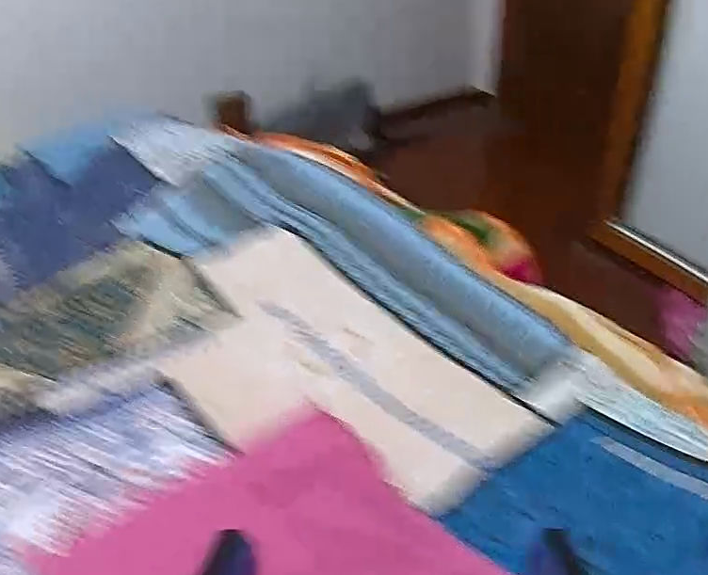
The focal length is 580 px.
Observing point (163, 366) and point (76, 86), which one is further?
point (76, 86)

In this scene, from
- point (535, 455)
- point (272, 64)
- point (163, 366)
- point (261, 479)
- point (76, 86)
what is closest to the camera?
point (261, 479)

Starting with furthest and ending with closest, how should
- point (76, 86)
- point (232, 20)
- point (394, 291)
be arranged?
point (232, 20)
point (76, 86)
point (394, 291)

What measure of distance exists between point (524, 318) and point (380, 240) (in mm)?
140

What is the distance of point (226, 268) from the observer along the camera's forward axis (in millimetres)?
470

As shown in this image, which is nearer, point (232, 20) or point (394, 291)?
point (394, 291)

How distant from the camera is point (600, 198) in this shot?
140.0cm

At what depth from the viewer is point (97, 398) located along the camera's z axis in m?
0.336

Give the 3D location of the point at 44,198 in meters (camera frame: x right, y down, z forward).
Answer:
(-0.363, -0.120, 0.612)

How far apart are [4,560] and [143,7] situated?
151.4 cm

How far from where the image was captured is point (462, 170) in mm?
1884

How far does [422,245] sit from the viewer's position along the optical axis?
485 millimetres

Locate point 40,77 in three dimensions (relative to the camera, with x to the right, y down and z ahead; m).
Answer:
(-0.807, -0.578, 1.277)

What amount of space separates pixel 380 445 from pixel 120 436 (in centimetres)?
15.2

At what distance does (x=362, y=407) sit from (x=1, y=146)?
4.578ft

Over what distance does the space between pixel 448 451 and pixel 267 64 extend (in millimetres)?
1667

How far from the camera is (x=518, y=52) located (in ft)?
6.891

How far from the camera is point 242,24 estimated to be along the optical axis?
160.3 cm

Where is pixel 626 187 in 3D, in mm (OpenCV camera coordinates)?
(675, -275, 1336)

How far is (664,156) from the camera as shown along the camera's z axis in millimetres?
1216

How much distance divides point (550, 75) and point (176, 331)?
2020 millimetres

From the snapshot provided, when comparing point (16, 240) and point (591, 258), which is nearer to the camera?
point (16, 240)

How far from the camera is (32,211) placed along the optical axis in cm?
60.0
